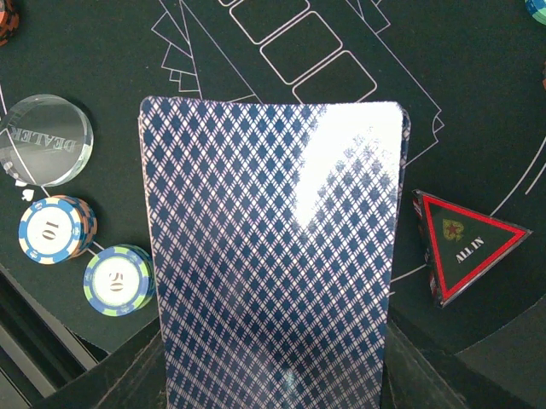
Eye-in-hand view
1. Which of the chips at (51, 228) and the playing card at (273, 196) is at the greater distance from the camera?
chips
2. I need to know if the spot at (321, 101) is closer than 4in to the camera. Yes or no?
No
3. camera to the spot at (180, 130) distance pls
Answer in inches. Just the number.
2.7
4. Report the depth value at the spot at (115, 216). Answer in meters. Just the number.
0.214
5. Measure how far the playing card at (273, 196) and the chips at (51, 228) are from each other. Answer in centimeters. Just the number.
18.2
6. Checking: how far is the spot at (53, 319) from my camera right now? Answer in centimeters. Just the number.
22.5
